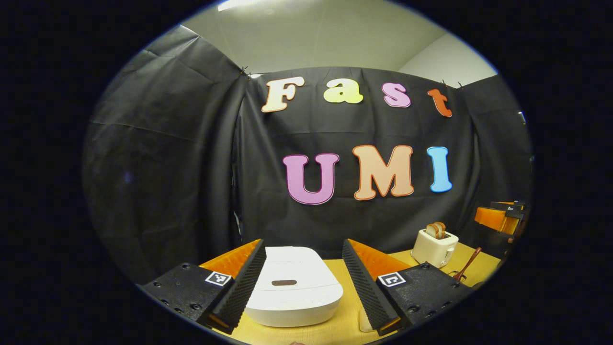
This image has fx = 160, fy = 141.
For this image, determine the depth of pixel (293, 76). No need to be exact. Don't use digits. eight hundred fifty-one millimetres
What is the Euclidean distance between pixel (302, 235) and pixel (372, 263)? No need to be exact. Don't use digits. seven hundred two millimetres
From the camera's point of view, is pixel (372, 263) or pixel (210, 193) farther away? pixel (210, 193)
